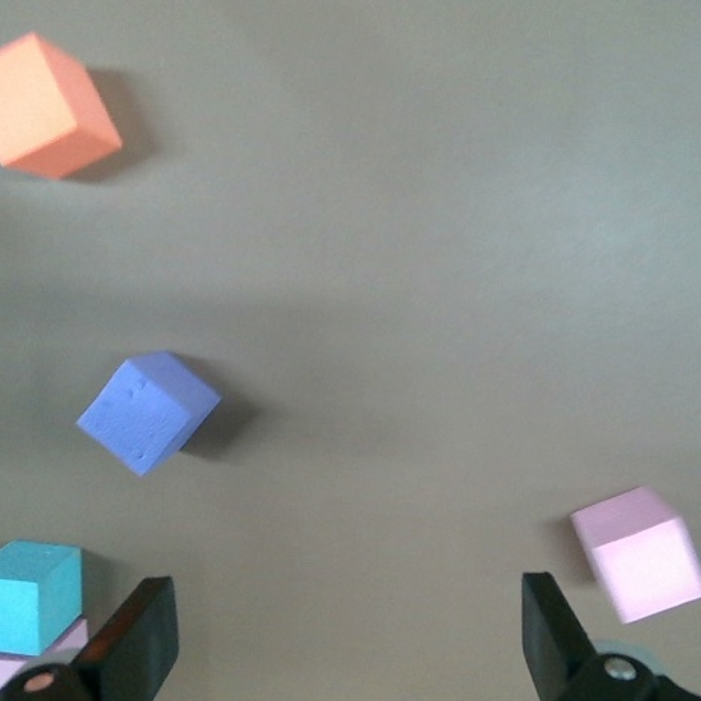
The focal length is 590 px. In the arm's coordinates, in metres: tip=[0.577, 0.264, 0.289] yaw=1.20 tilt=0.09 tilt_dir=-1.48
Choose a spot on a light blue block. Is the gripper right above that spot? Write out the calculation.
Light blue block: at (23, 592)
Spot straight below the gripper: (403, 385)
Error right in the picture ≈ -0.283 m
Error up in the picture ≈ -0.145 m
Picture right, in the arm's axes = (cos(yaw), sin(yaw)) = (cos(1.20), sin(1.20)) = (0.362, 0.932)
Picture up, in the arm's axes = (-sin(yaw), cos(yaw)) = (-0.932, 0.362)
Move = error right × picture right + error up × picture up = -0.283 × (0.362, 0.932) + (-0.145) × (-0.932, 0.362) = (0.033, -0.316) m
Goal = tip + move = (0.577, 0.264) + (0.033, -0.316) = (0.610, -0.052) m
Length of the move = √(0.033² + (-0.316)²) = 0.318 m
Lined up (within 0.02 m)? 0.318 ≥ 0.02, so no
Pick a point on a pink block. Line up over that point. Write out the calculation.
Pink block: at (634, 539)
Spot straight below the gripper: (403, 385)
Error right in the picture ≈ 0.160 m
Error up in the picture ≈ -0.096 m
Picture right, in the arm's axes = (cos(yaw), sin(yaw)) = (cos(1.20), sin(1.20)) = (0.362, 0.932)
Picture up, in the arm's axes = (-sin(yaw), cos(yaw)) = (-0.932, 0.362)
Move = error right × picture right + error up × picture up = 0.160 × (0.362, 0.932) + (-0.096) × (-0.932, 0.362) = (0.147, 0.114) m
Goal = tip + move = (0.577, 0.264) + (0.147, 0.114) = (0.724, 0.378) m
Length of the move = √(0.147² + 0.114²) = 0.186 m
Already lined up (within 0.02 m)? 0.186 ≥ 0.02, so no
